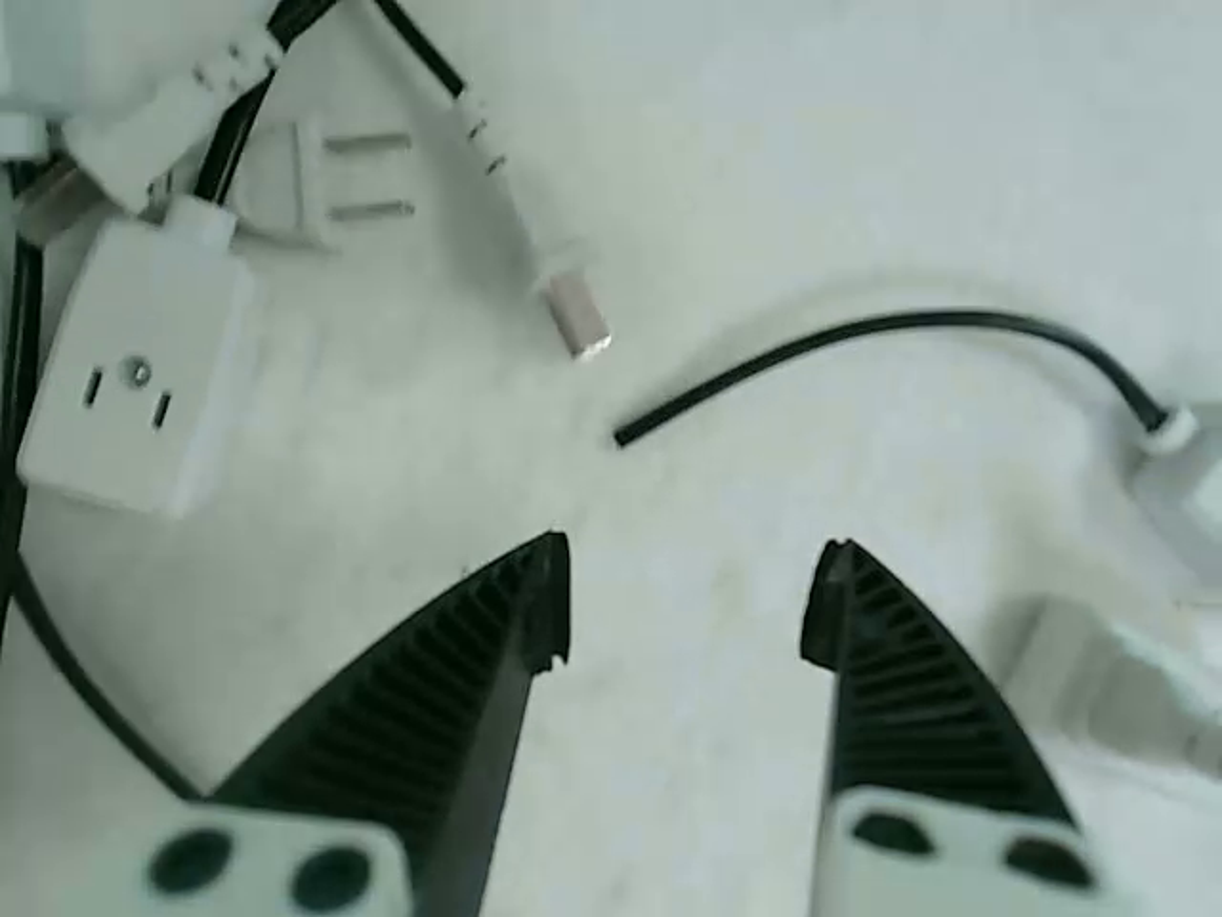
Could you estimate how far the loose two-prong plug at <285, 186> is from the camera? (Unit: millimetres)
Roughly 175 millimetres.
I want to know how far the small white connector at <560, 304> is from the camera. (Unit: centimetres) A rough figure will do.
Roughly 18 centimetres.
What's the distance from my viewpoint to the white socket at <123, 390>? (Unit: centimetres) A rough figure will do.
Roughly 16 centimetres.
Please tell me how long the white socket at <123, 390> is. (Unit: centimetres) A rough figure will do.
Roughly 6 centimetres.
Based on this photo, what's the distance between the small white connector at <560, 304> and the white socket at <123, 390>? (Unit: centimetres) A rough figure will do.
Roughly 8 centimetres.
